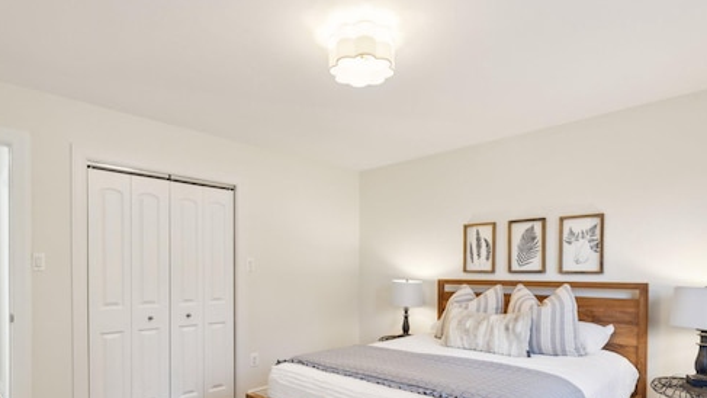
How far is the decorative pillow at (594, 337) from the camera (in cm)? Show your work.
Endpoints: (578, 331), (614, 331)
Physical size: about 24.8 cm
Size in the image = 614 - 578 = 36 px
Focal length: about 410 px
Depth = focal length * physical size / size in the image = 410 * 24.8 / 36 = 282.4 cm
